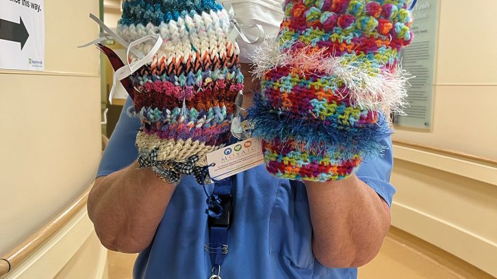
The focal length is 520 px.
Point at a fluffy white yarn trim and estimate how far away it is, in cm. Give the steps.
Position in the image: (345, 74)
Edge pixels: (256, 50), (406, 95)
Size in pixels = √((406 - 256)² + (95 - 50)²) = 157 px
Real size ≈ 18.4 cm
Distance = focal length × real size / size in pixels = 520 × 18.4 / 157 = 60.9 cm
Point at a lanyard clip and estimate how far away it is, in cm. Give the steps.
Position in the image: (221, 213)
Edge pixels: (215, 226), (228, 195)
Size in pixels = √((228 - 215)² + (226 - 195)²) = 34 px
Real size ≈ 5.2 cm
Distance = focal length × real size / size in pixels = 520 × 5.2 / 34 = 79.5 cm
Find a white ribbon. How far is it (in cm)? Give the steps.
Position in the image: (129, 48)
Edge pixels: (90, 17), (145, 64)
Size in pixels = √((145 - 90)² + (64 - 17)²) = 72 px
Real size ≈ 8.6 cm
Distance = focal length × real size / size in pixels = 520 × 8.6 / 72 = 62.1 cm
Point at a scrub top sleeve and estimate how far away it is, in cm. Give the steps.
Position in the image: (120, 144)
Edge pixels: (108, 174), (132, 100)
Size in pixels = √((132 - 108)² + (174 - 100)²) = 78 px
Real size ≈ 13.1 cm
Distance = focal length × real size / size in pixels = 520 × 13.1 / 78 = 87.3 cm
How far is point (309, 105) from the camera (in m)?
0.61
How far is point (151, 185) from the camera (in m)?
0.72
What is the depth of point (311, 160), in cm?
63.0
